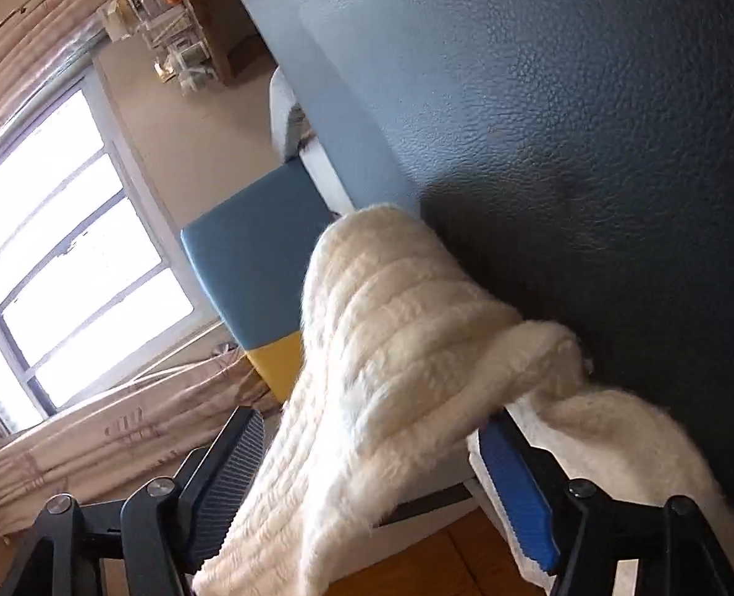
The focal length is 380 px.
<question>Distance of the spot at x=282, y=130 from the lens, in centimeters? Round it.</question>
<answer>59 cm, roughly.</answer>
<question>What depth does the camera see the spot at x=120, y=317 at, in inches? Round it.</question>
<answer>About 47 in from the camera.</answer>
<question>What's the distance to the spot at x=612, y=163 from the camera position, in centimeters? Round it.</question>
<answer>The spot at x=612, y=163 sits about 7 cm away.</answer>
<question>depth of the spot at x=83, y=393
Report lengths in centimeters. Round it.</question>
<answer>Its depth is about 120 cm.</answer>
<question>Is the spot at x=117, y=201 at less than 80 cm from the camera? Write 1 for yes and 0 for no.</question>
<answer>0</answer>
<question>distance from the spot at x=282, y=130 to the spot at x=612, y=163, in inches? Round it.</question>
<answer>Around 24 in.</answer>
